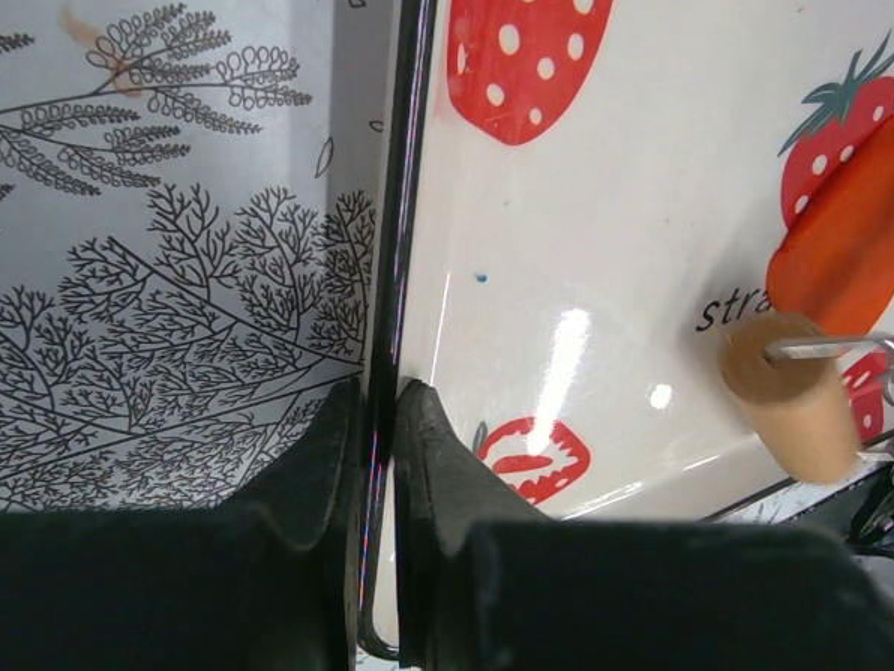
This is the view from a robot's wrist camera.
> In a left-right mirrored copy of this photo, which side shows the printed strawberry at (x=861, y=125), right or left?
left
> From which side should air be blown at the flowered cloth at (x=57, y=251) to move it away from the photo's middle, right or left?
right
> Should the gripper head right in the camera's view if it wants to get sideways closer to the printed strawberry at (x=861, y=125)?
yes
